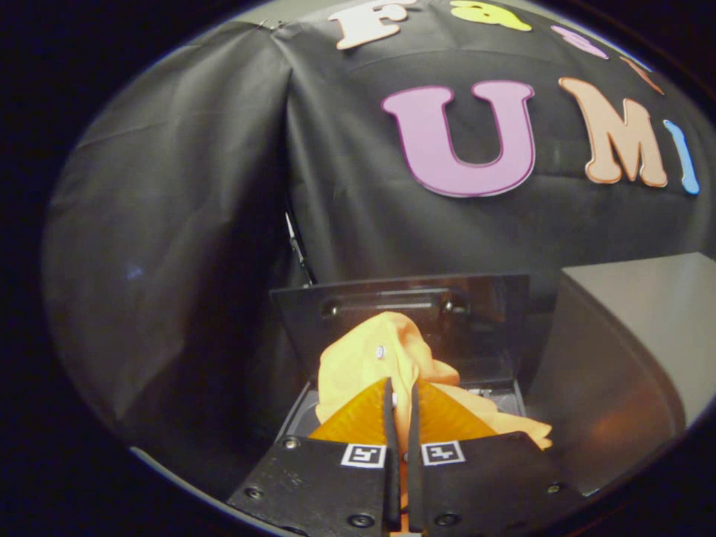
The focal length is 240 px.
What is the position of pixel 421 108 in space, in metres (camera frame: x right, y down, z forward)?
(0.106, -0.380, 0.387)

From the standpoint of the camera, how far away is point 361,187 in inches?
20.65

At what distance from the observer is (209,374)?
0.308 metres

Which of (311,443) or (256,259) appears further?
(256,259)

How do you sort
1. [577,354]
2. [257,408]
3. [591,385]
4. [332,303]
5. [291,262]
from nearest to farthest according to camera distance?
[591,385] < [577,354] < [332,303] < [257,408] < [291,262]

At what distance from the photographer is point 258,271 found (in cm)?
44.7

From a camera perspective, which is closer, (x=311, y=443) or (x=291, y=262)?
(x=311, y=443)

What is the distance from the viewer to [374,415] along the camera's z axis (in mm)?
91

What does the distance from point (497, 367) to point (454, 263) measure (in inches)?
12.05

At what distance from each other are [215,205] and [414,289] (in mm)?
327

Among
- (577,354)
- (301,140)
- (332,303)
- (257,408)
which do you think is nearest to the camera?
(577,354)

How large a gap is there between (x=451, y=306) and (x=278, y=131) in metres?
0.493

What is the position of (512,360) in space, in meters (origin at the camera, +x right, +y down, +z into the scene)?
(0.211, 0.150, 0.271)

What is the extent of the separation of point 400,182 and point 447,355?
0.406 m

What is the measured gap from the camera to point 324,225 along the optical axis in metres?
0.489

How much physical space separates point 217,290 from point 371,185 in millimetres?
394

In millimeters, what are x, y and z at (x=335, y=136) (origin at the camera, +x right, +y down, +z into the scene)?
(-66, -343, 484)

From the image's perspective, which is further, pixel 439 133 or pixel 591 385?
pixel 439 133

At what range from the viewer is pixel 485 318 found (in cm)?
26.0

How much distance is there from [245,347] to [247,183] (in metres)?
0.331

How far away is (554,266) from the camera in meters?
0.427

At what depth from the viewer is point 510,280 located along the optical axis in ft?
0.772

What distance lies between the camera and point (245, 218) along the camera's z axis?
38.5 centimetres
